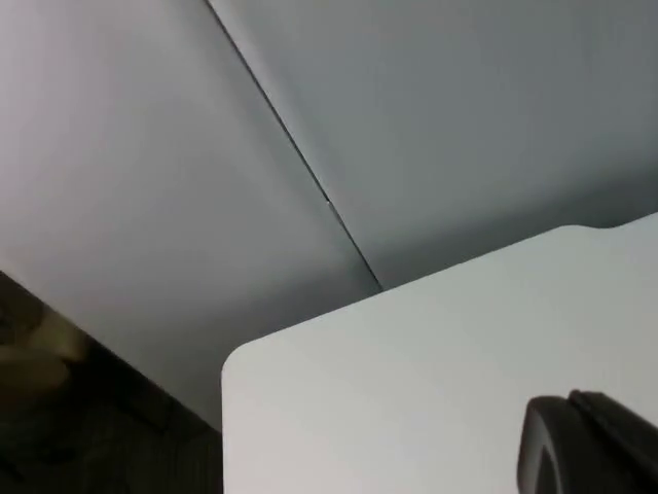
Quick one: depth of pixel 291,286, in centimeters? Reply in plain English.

Roughly 87.0 centimeters.

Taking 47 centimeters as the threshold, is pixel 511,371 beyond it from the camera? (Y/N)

Y

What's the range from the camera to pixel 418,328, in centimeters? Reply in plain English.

Close to 77.0 centimeters.

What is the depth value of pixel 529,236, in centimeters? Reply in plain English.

Close to 84.0 centimeters.

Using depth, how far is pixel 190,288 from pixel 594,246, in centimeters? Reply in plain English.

Looks like 51.4 centimeters.

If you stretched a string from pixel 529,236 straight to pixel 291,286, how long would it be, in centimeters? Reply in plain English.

Roughly 32.7 centimeters.

